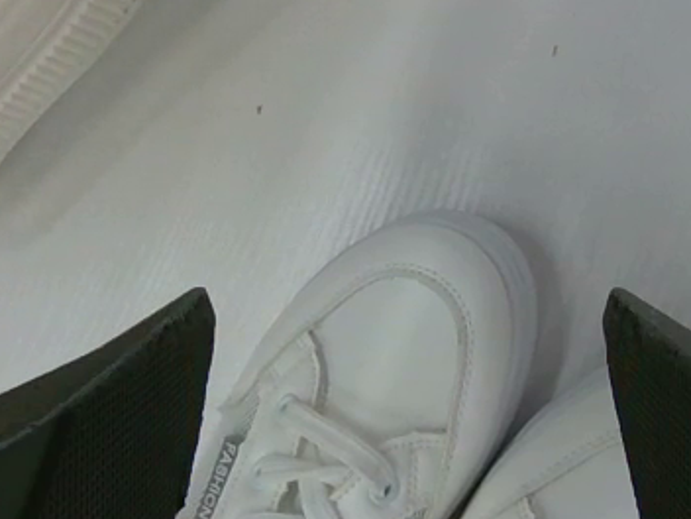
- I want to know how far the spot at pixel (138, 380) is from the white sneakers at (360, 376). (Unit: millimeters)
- 126 mm
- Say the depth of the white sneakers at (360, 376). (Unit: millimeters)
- 234 mm
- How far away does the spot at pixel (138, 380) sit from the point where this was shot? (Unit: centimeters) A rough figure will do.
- 11 cm
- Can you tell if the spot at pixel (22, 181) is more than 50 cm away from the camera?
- no
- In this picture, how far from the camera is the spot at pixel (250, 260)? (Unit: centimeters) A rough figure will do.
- 31 cm
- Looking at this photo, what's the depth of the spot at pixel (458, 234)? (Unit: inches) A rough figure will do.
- 9 in
